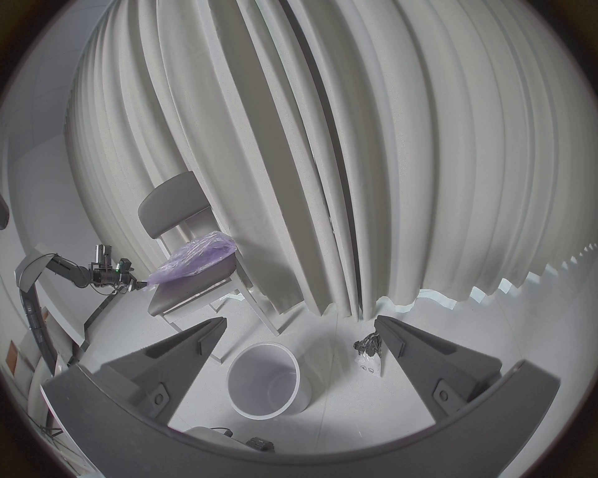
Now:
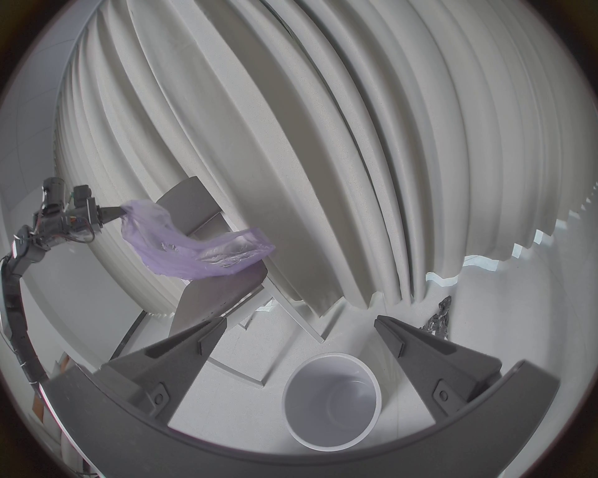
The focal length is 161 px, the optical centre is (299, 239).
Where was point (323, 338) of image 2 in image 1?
[279, 332]
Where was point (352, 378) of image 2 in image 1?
[291, 370]
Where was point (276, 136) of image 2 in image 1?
[257, 160]
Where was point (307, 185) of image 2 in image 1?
[276, 205]
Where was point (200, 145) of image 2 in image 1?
[198, 154]
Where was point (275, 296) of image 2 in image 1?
[240, 288]
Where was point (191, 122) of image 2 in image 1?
[192, 132]
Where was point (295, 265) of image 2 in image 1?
[263, 265]
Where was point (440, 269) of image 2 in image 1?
[393, 295]
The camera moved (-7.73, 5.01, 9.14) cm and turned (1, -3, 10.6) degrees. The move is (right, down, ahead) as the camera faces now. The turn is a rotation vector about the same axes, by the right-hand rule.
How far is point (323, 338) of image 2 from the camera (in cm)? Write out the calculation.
Same point in image 1: (279, 332)
Lens distortion: too large to triangulate
Depth by eye ≈ 61.0 cm
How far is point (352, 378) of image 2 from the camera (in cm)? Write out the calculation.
Same point in image 1: (291, 370)
Lens distortion: too large to triangulate
Depth by eye ≈ 39.9 cm
